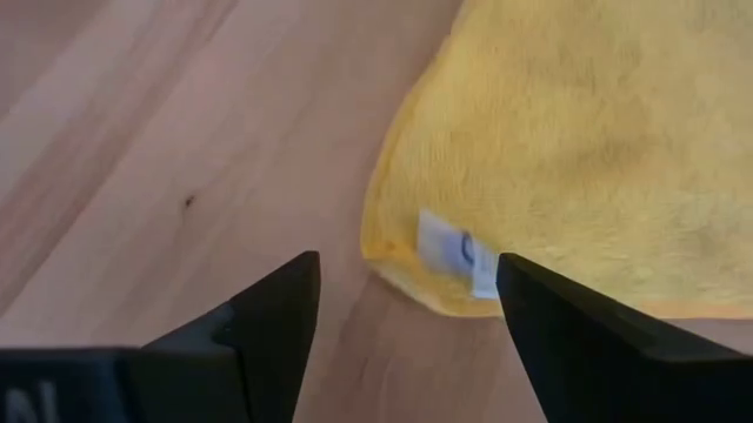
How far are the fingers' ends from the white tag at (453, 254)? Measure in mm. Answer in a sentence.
Right now, the white tag at (453, 254) is 20 millimeters from the gripper tips.
